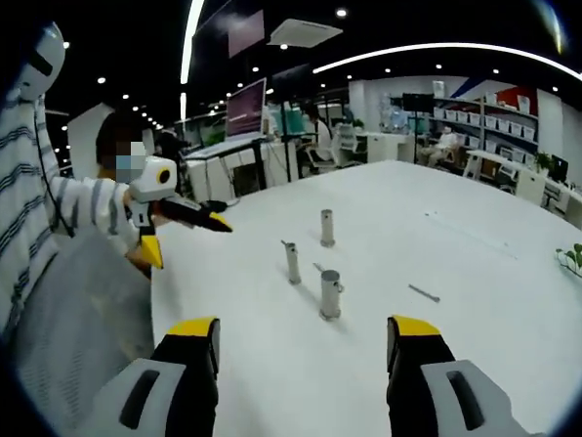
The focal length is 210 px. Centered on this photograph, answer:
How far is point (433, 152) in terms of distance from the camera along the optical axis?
3.321m

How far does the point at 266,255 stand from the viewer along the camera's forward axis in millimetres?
359

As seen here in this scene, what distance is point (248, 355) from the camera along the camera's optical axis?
186 millimetres

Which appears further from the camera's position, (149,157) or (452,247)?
(452,247)

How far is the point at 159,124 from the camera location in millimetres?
4432

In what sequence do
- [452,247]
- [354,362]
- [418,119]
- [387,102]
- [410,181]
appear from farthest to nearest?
[387,102], [418,119], [410,181], [452,247], [354,362]

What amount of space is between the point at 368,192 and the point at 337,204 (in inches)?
5.56

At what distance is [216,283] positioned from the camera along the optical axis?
0.995ft

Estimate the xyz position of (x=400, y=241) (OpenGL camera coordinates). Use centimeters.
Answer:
(20.4, -4.2, -34.6)

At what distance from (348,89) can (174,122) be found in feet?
16.670

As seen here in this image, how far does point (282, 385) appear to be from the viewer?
151 millimetres

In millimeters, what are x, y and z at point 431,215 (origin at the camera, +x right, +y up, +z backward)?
(340, 11, -423)

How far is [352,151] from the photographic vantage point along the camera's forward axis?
3.703m

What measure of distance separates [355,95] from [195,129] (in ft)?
15.030

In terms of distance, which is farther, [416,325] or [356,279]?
[356,279]

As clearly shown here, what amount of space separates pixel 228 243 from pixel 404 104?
4.051 meters

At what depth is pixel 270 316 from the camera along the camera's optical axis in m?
0.237

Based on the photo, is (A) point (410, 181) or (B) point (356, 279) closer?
(B) point (356, 279)

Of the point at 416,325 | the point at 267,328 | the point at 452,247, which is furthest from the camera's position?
the point at 452,247

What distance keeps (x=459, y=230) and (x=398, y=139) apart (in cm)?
354.1

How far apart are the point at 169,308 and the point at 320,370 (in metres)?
0.232

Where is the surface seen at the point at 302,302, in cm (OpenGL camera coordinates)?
(1.4, -10.8, -25.3)

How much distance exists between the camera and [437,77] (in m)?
3.253
